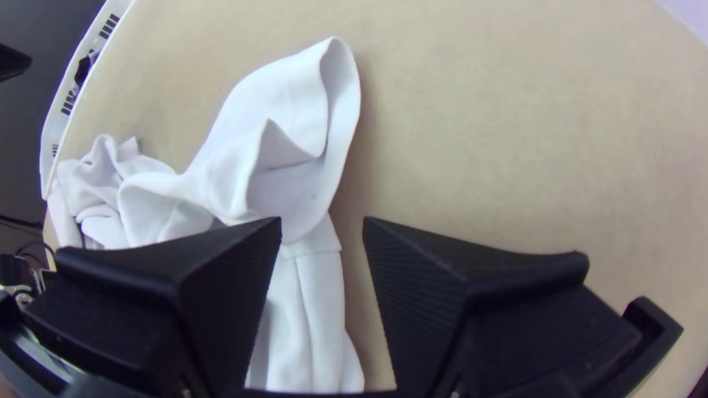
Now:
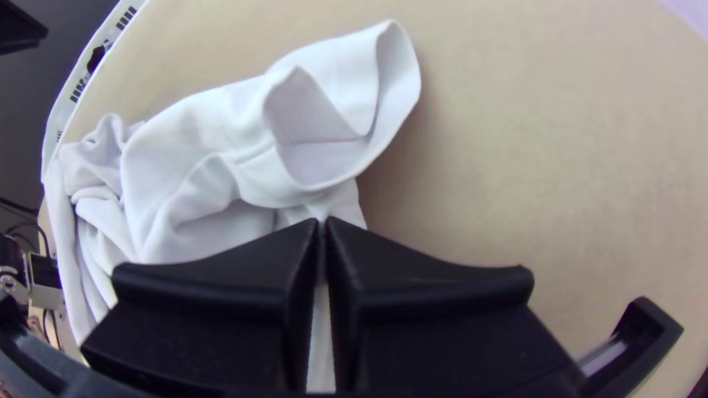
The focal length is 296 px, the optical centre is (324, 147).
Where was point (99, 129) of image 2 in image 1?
[94, 150]
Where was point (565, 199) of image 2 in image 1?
[525, 195]
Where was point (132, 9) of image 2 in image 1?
[114, 17]
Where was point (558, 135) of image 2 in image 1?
[518, 133]
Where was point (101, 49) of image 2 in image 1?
[87, 60]
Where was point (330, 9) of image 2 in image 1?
[297, 17]
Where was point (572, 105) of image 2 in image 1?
[534, 101]
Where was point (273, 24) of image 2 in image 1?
[245, 34]
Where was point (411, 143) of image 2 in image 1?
[375, 148]
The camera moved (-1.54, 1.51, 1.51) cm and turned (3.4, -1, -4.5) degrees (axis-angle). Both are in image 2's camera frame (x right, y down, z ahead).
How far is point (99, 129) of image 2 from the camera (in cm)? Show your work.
Same point in image 1: (94, 150)
Lens distortion: too large to triangulate
Depth by eye ~ 20.7 cm
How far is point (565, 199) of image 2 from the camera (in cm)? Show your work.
Same point in image 1: (525, 195)
Lens distortion: too large to triangulate
Depth by eye ~ 11.0 cm
